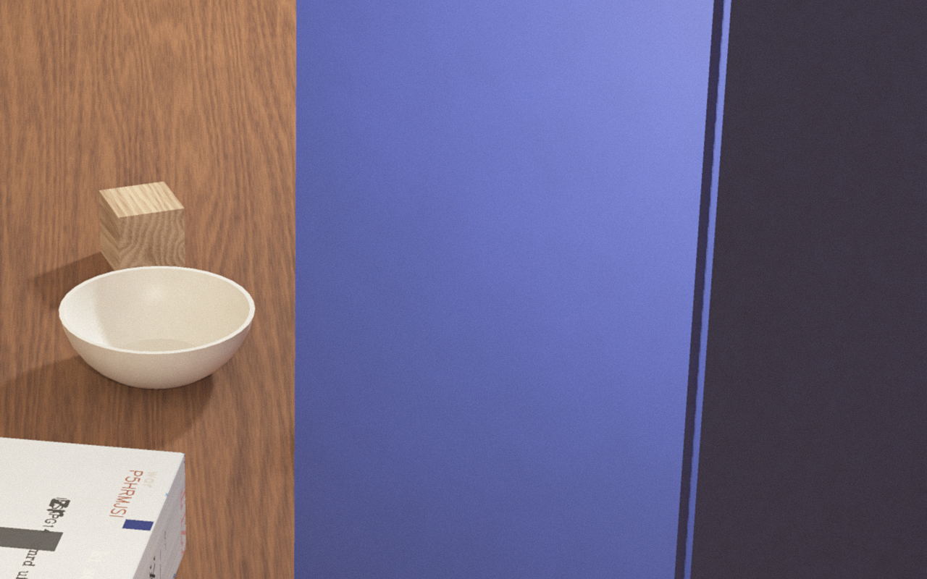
<question>Is the separation between the cube at [142, 226] and the camera under 4 m? (yes/no)</question>
<answer>Yes.</answer>
<question>Estimate how far the point at [212, 14] lies from the cube at [142, 226] in the physical scene.</question>
<answer>0.48 m.</answer>
<question>What depth does the camera see the bowl at [157, 324] at?</question>
<answer>1.96 m.</answer>
<question>Which sits further from the lens, the point at [495, 79] or the point at [154, 1]?</question>
<answer>The point at [154, 1].</answer>
<question>hey which is further back, the point at [299, 528] or the point at [212, 14]</question>
<answer>The point at [212, 14].</answer>
<question>For the log: distance between the point at [290, 546] and the bowl at [157, 324]?</question>
<answer>0.27 m.</answer>
